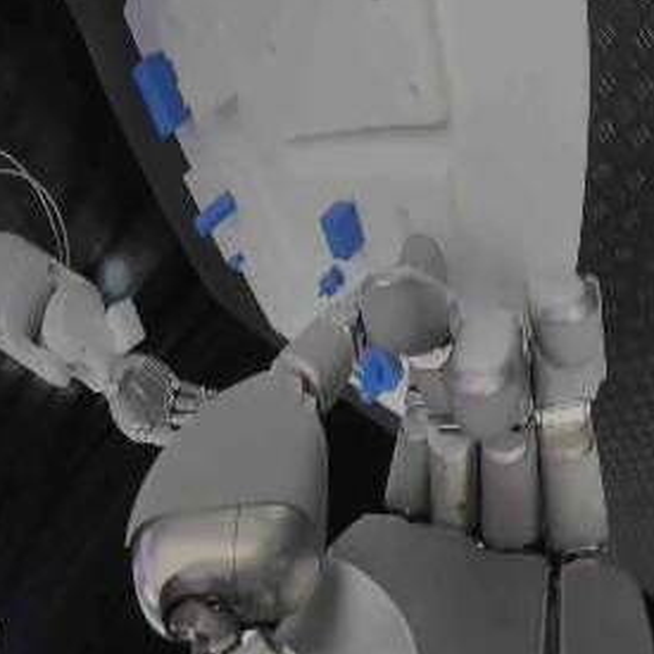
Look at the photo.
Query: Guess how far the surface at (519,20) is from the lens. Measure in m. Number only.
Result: 0.071
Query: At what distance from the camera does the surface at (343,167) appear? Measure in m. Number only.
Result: 0.158
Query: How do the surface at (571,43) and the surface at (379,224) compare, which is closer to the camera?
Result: surface at (571,43)
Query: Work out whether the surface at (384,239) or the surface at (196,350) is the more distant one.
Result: surface at (196,350)
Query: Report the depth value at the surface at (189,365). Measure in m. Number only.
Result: 1.158
